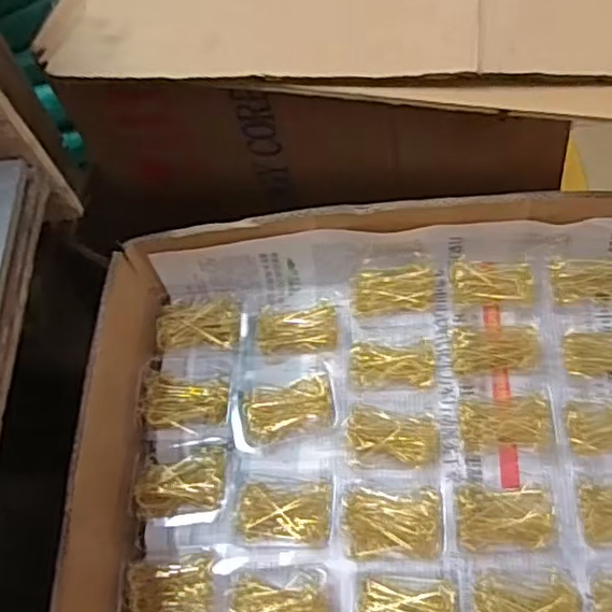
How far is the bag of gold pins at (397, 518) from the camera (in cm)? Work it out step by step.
Endpoints: (342, 523), (441, 523)
Actual size ≈ 7.3 cm
Size in pixels = 441 - 342 = 99 px
Focal length ≈ 650 px
Distance = focal length · actual size / size in pixels = 650 · 7.3 / 99 = 47.9 cm
